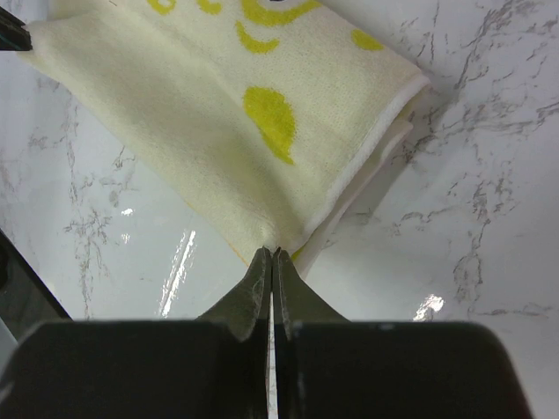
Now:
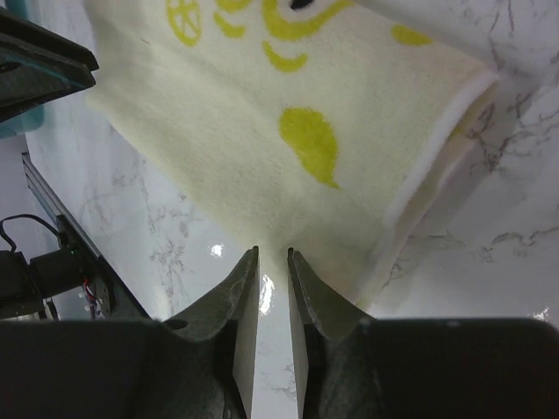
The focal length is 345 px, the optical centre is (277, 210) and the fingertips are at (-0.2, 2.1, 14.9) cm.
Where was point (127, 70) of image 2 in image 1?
[85, 23]
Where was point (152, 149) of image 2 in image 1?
[100, 105]
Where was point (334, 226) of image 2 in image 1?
[282, 198]
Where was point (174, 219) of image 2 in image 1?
[104, 188]
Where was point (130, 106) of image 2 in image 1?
[82, 58]
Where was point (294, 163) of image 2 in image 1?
[253, 137]
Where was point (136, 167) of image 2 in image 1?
[64, 129]
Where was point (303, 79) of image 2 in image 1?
[271, 62]
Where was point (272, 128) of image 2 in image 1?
[236, 103]
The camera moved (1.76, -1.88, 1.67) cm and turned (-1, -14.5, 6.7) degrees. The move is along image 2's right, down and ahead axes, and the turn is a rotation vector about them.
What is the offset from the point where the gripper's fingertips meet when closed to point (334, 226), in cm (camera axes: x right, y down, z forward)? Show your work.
Match in image 1: (282, 198)
Lens distortion: small
With the camera's turn undone = (282, 198) rotated by (1, 14.5, -6.7) degrees = (370, 186)
Disparity in y = 186 - 226 = -40 px
Pixels from centre = 186 - 210 = -24 px
Depth = (focal length * move down - pixels from centre * move ahead) / disparity = (345 * (-1.88) - (-24) * 1.67) / (-40) = (-648.6 - (-40.08)) / (-40) = -608.52 / (-40) = 15.2 cm
Right of the camera = (x - centre x) * depth / focal length = (334 - 277) * 15.2 / 345 = 2.5 cm
Down from the camera = (y - centre y) * depth / focal length = (226 - 210) * 15.2 / 345 = 0.7 cm
From the fingertips = (right, down, depth) - fingertips = (2.5, 0.7, 15.2) - (-0.2, 2.1, 14.9) = (2.7, -1.4, 0.3) cm
Would closing now pinch that exact spot? maybe
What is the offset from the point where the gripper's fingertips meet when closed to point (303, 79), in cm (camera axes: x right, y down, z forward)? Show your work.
Match in image 1: (271, 62)
Lens distortion: small
With the camera's turn undone = (271, 62) rotated by (1, 14.5, -6.7) degrees = (342, 48)
Disparity in x = 342 - 303 = 39 px
Pixels from centre = 342 - 277 = 65 px
Depth = (focal length * move right - pixels from centre * move ahead) / disparity = (345 * 1.76 - 65 * 1.67) / 39 = (607.2 - 108.55) / 39 = 498.65 / 39 = 12.8 cm
Right of the camera = (x - centre x) * depth / focal length = (303 - 277) * 12.8 / 345 = 1.0 cm
Down from the camera = (y - centre y) * depth / focal length = (79 - 210) * 12.8 / 345 = -4.9 cm
From the fingertips = (right, down, depth) - fingertips = (1.0, -4.9, 12.8) - (-0.2, 2.1, 14.9) = (1.2, -7.0, -2.1) cm
Would closing now pinch that exact spot? no
